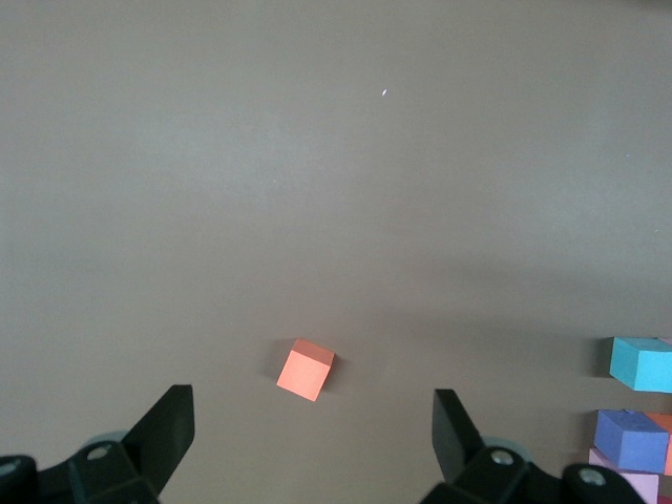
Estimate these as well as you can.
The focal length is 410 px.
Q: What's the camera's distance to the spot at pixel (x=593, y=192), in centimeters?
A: 58.7 cm
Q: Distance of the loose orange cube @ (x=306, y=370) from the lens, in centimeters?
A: 59.0 cm
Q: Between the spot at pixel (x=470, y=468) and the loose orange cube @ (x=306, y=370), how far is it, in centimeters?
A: 50.5 cm
